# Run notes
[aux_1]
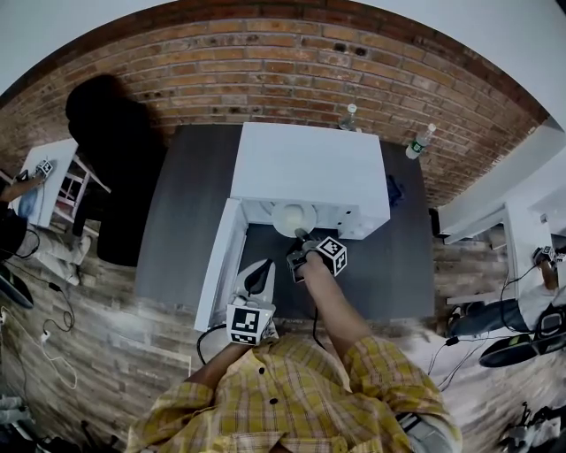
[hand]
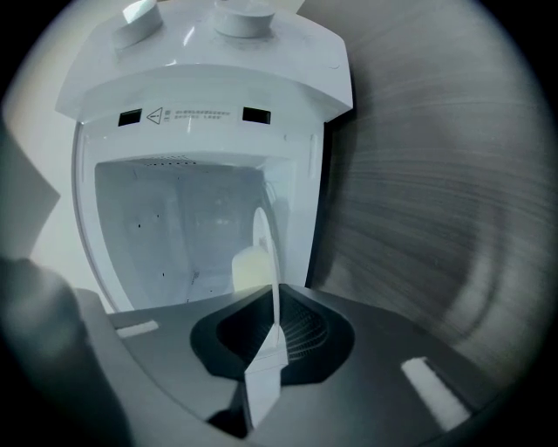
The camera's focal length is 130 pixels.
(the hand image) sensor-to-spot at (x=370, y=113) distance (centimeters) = 7.8
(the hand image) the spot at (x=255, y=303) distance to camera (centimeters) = 8.0
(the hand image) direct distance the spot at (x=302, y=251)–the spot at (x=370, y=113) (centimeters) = 14.8
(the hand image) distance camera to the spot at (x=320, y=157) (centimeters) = 11.4
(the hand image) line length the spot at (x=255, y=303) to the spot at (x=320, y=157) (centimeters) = 13.2
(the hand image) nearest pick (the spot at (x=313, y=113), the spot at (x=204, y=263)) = spot at (x=313, y=113)
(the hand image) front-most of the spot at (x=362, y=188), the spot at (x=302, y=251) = spot at (x=362, y=188)
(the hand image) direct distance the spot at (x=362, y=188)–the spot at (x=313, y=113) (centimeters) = 7.6
